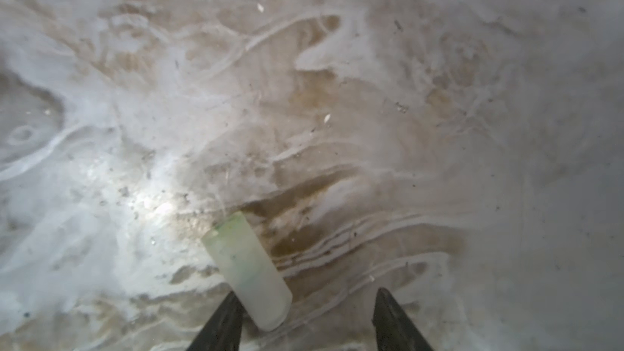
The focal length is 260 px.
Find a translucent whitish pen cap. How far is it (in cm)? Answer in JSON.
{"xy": [247, 269], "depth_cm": 9.3}
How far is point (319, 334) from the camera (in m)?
0.103
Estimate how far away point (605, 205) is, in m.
0.109
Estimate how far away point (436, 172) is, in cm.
9.8
